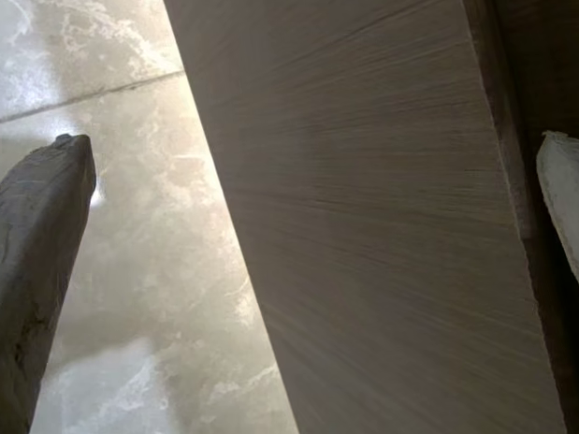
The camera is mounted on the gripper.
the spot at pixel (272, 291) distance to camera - 30.3 cm
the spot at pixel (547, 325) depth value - 12.4 cm
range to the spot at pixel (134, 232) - 51.9 cm
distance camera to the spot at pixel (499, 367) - 14.3 cm
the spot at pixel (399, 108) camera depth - 14.5 cm
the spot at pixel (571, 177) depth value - 10.5 cm
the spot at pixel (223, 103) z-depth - 27.1 cm
